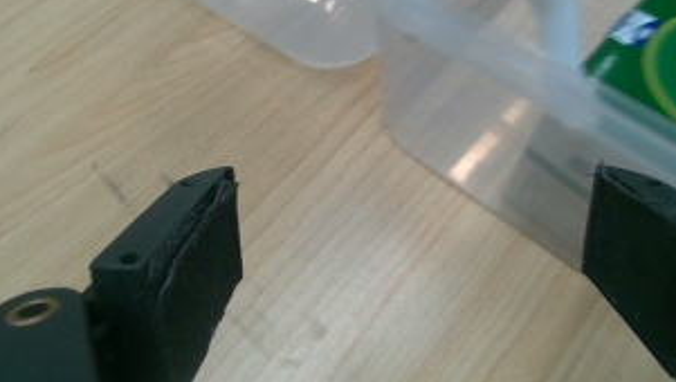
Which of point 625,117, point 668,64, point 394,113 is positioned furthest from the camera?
point 394,113

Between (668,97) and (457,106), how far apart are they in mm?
66

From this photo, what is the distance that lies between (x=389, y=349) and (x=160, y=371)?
0.452ft

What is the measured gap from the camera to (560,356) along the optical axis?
18.6 cm

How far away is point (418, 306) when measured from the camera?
0.201 meters

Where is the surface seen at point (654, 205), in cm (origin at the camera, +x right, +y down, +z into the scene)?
(5.3, 0.2, 7.9)

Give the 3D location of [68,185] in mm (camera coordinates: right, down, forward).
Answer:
(-134, -3, 248)

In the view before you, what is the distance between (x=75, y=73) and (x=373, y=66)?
0.169m

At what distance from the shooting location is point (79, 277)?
0.744 ft

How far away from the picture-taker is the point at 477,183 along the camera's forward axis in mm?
210

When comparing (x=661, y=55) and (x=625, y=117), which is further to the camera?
(x=661, y=55)

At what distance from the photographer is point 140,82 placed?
271 millimetres

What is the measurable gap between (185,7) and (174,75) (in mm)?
51

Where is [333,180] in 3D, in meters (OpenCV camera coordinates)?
(-0.002, -0.005, 0.230)

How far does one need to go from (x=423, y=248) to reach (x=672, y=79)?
112 mm

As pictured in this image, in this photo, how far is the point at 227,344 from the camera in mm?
205

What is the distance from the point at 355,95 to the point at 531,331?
0.449 feet

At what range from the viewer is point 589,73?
14.6 cm

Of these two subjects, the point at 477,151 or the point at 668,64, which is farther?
the point at 477,151

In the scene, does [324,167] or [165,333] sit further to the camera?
[324,167]

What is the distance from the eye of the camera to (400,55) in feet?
0.578

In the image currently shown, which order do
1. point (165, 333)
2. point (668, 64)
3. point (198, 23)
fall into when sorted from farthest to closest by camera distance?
point (198, 23) → point (668, 64) → point (165, 333)

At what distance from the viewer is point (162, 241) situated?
0.240 feet
